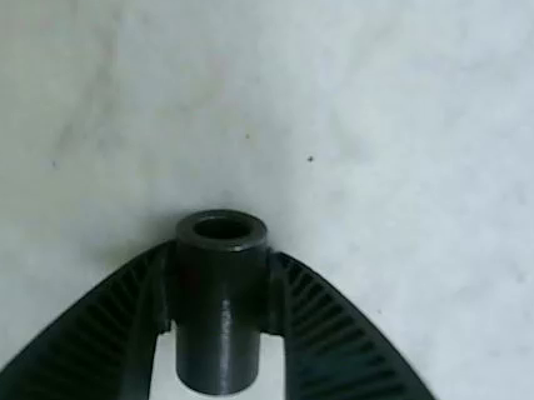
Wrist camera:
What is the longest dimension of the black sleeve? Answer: 3.8 cm
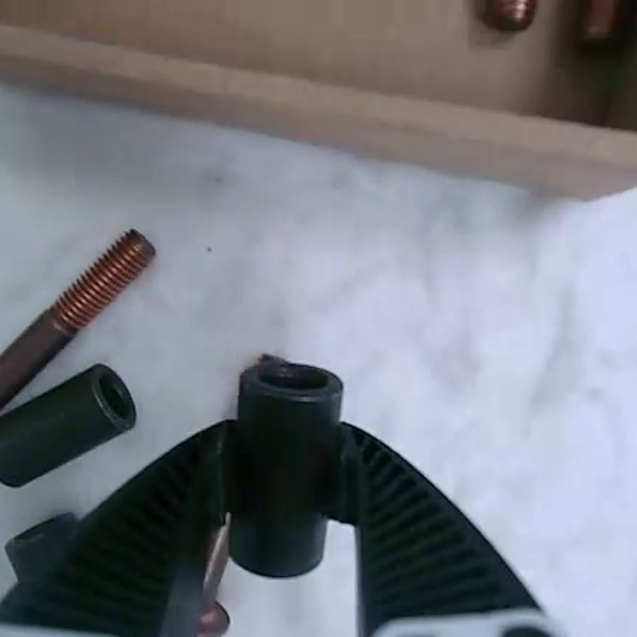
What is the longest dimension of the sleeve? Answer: 4.1 cm
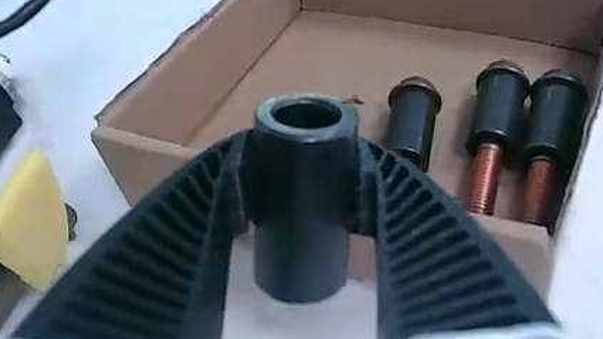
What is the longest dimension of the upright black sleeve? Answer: 4.1 cm
